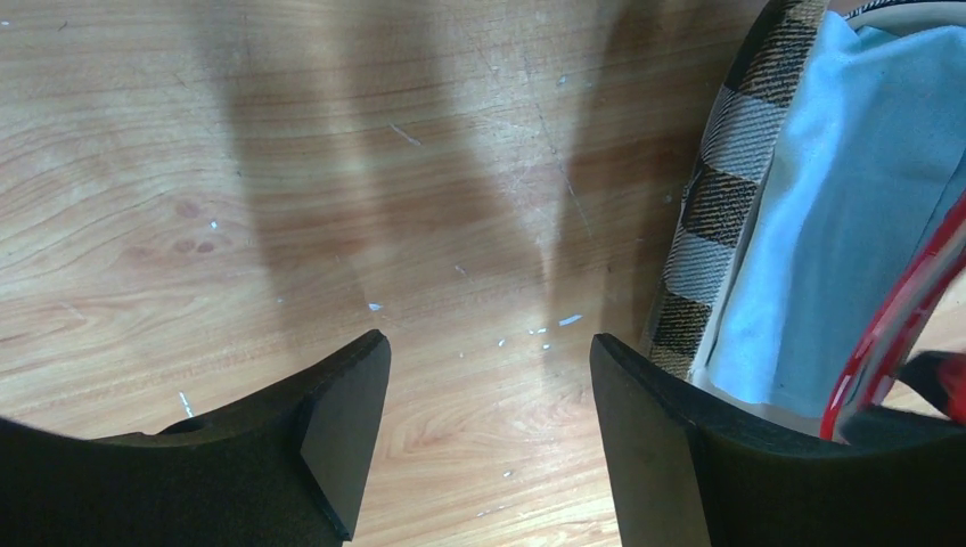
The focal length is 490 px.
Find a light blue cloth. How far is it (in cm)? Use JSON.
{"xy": [867, 176], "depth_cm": 15.1}
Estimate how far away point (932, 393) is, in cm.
14.7
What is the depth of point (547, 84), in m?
0.14
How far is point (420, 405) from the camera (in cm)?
18.2
